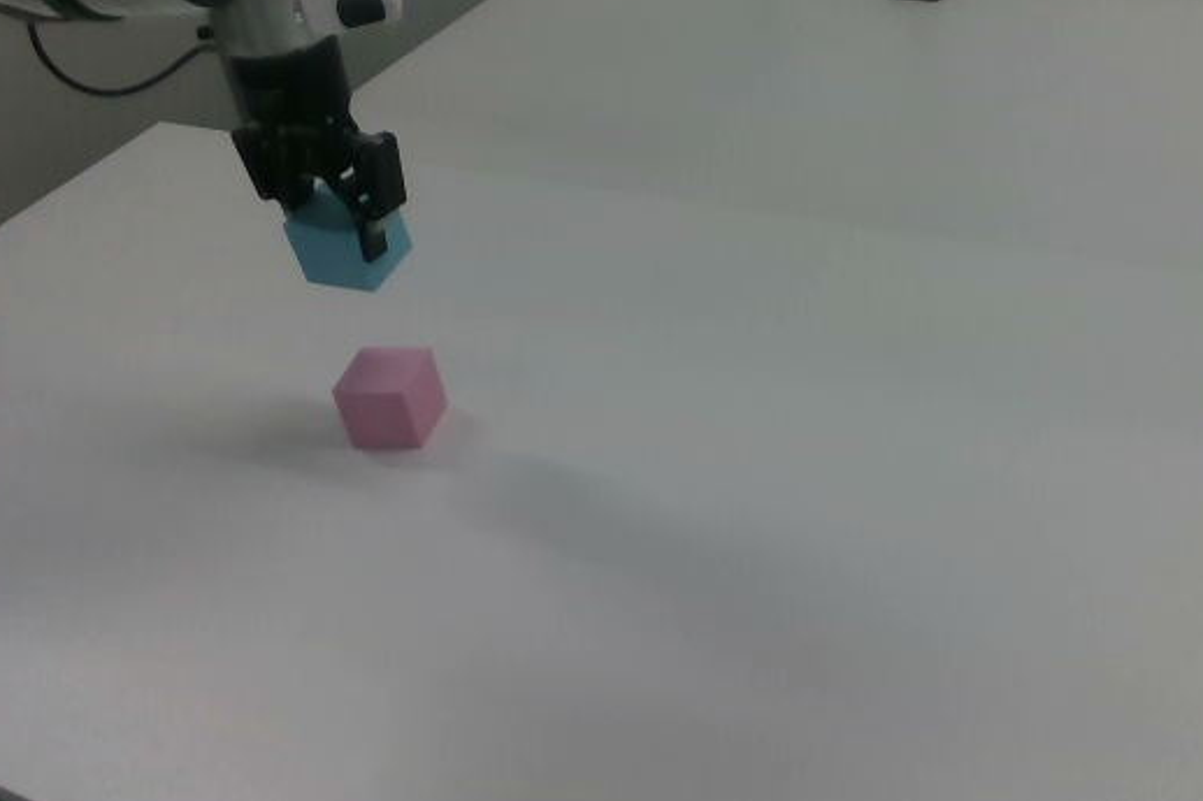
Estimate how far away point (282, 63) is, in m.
0.99
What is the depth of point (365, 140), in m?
1.02
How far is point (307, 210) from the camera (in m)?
1.10
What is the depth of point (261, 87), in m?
0.99
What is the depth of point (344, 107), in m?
1.02
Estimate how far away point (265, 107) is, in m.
1.00
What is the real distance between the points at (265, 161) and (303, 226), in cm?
5.7
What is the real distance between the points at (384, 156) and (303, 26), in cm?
10.9
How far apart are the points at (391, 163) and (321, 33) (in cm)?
10.7
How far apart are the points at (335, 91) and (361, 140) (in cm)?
3.9
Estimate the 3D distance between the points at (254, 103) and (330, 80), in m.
0.06
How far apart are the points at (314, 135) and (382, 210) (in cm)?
7.2
